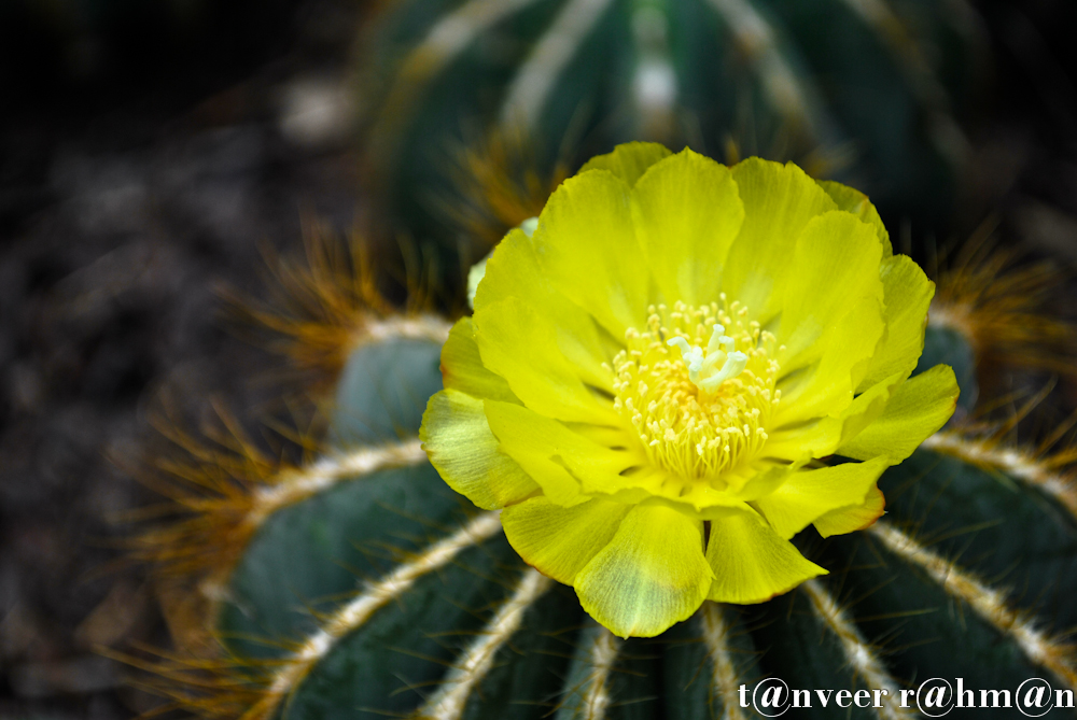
Q1. How far from the camera would you say the yellow petal at column 595, row 250 is? Roughly is fine.
A1. 13 cm

Q2. What's the range from the camera to the spot at column 360, row 389? Roughly is fine.
A2. 16 cm

Q3. How far is the spot at column 983, row 438 from me, looking through this camera? Roughly is fine.
A3. 14 cm

Q4. I want to know how far the stamen cluster at column 696, row 403 is from the camera. Roughly is fine.
A4. 13 cm

Q5. Find the real distance, not the image one, between the stamen cluster at column 696, row 403 and the spot at column 360, row 389. Roughly is fine.
A5. 5 cm

Q6. Determine whether the yellow flower at column 684, row 380 is located at a distance greater than 5 cm from the camera.
A6. yes

